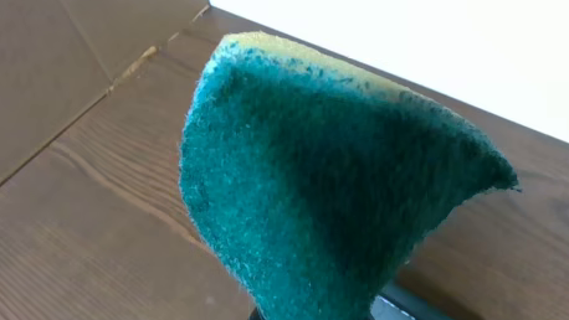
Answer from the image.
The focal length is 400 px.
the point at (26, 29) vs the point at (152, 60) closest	The point at (26, 29).
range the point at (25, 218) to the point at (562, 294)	24.0 in.
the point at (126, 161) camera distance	21.2 in.
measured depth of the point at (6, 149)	20.7 in.
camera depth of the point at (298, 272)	2.6 in.
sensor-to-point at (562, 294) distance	15.4 in.
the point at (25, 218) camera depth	19.8 in.
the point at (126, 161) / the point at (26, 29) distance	7.4 in.
